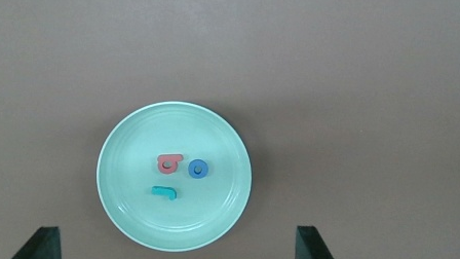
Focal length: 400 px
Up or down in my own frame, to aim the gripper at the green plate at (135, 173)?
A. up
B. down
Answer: B
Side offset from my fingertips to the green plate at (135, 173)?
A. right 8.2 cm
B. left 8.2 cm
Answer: B
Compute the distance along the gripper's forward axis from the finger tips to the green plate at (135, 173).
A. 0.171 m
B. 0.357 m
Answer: B
